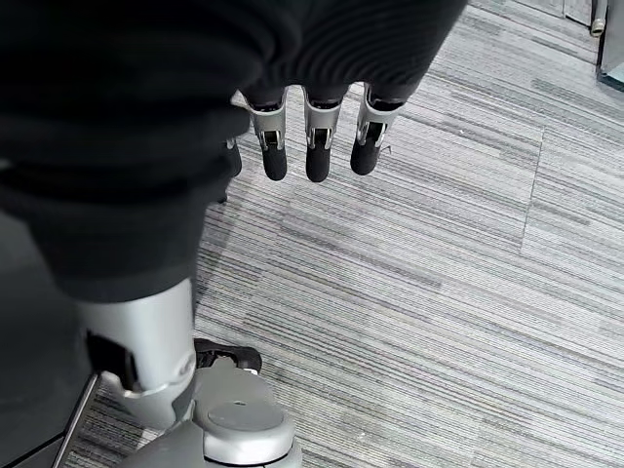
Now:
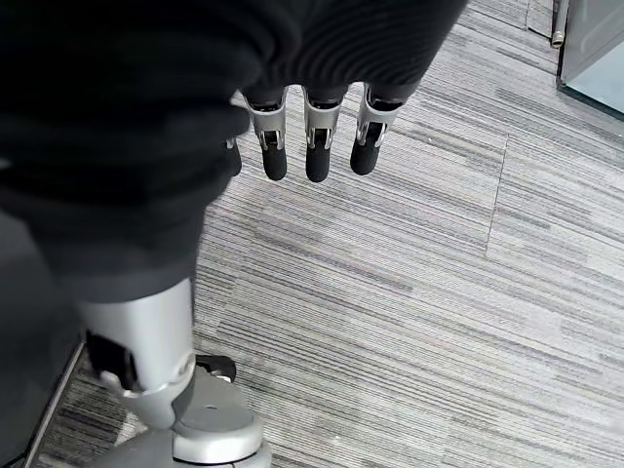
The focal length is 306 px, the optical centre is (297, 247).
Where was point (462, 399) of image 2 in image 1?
[494, 400]
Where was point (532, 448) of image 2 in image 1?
[567, 454]
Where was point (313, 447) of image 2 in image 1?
[338, 442]
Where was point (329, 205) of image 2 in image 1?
[355, 198]
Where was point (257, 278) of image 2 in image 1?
[283, 271]
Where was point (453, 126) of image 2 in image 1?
[486, 117]
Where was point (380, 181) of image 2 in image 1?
[409, 174]
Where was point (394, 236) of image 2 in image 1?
[423, 231]
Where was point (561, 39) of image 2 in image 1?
[601, 27]
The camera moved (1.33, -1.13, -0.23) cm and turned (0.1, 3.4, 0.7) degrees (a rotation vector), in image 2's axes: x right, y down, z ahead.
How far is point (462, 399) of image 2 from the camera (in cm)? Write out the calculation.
In image 1: (494, 400)
Lens distortion: small
Corrected for the turn = (494, 400) rotated by (-0.1, -3.4, -0.7) degrees = (471, 393)
Shift in x = 471 - 462 = 9 px, too small to triangulate
Depth by eye ~ 54.1 cm
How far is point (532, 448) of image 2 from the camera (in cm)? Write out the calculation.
In image 1: (567, 454)
Lens distortion: small
Corrected for the turn = (567, 454) rotated by (-0.1, -3.4, -0.7) degrees = (539, 442)
Shift in x = 539 - 532 = 7 px, too small to triangulate
Depth by eye ~ 53.8 cm
